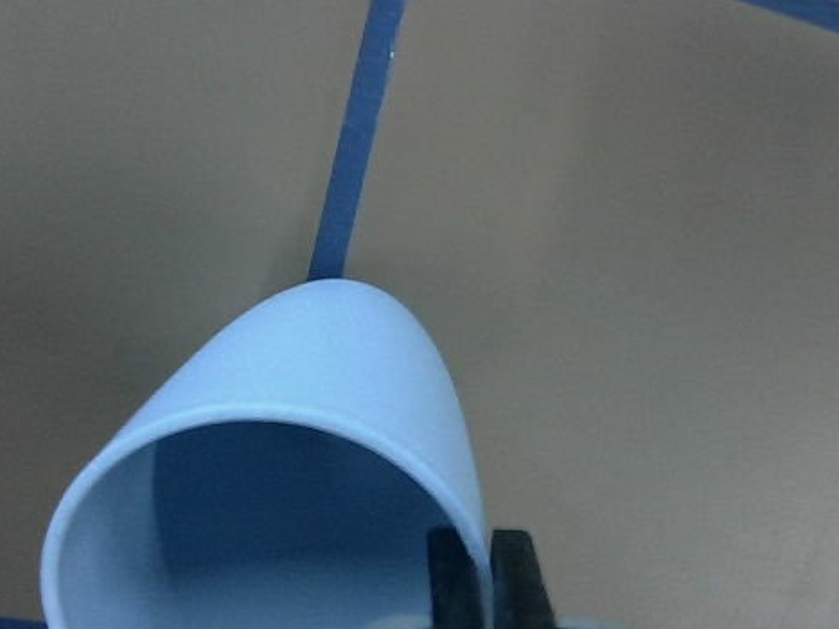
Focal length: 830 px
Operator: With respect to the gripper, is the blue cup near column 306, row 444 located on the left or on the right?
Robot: Left
